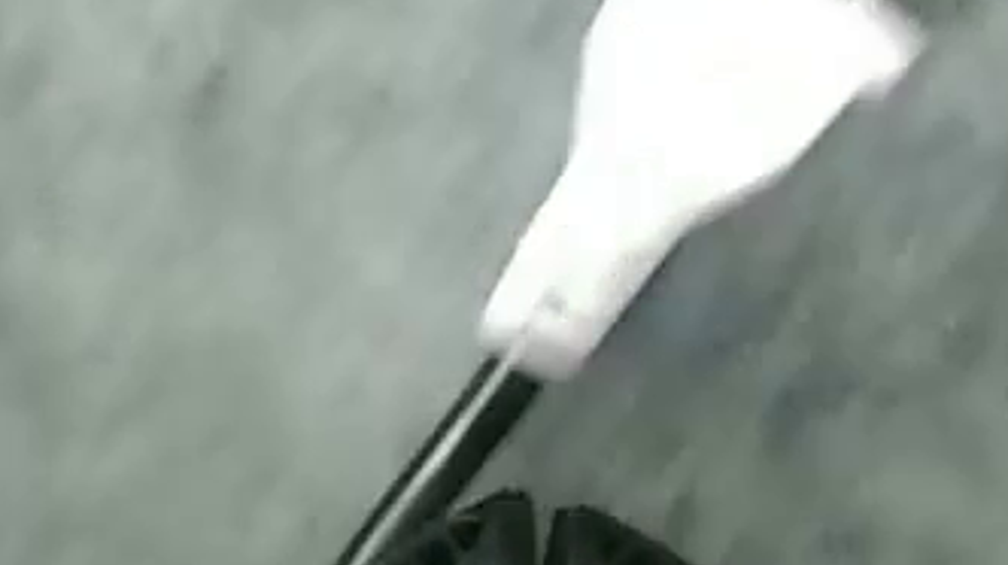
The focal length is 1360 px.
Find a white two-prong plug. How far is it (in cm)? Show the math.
Pixel: (715, 83)
Edges: (589, 25), (838, 112)
Apparent size = √((838 − 589)² + (112 − 25)²) = 264 px
True size ≈ 2.1 cm
Depth = focal length × true size / apparent size = 1360 × 2.1 / 264 = 10.8 cm
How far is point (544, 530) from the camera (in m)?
0.127
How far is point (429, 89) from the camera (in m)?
0.116
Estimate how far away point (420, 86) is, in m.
0.116
